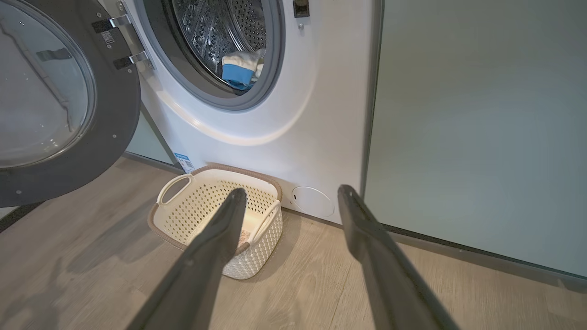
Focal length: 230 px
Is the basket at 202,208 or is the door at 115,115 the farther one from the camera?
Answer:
The basket.
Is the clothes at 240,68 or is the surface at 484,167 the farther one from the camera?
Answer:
The clothes at 240,68.
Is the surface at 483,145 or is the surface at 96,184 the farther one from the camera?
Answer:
The surface at 96,184.
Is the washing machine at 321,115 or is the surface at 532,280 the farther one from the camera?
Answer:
The surface at 532,280.
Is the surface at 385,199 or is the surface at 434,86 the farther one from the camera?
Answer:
The surface at 385,199.
